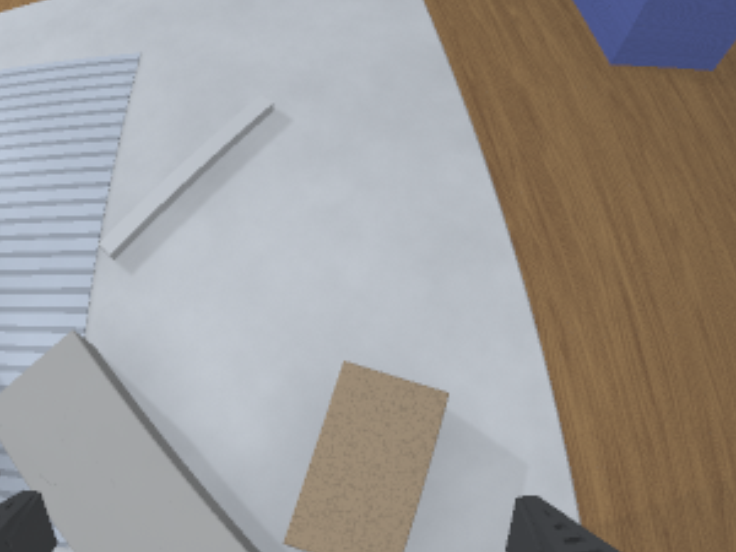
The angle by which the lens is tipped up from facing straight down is 24 deg.
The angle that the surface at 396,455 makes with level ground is 0 deg.
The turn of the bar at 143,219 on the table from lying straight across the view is 52 deg.
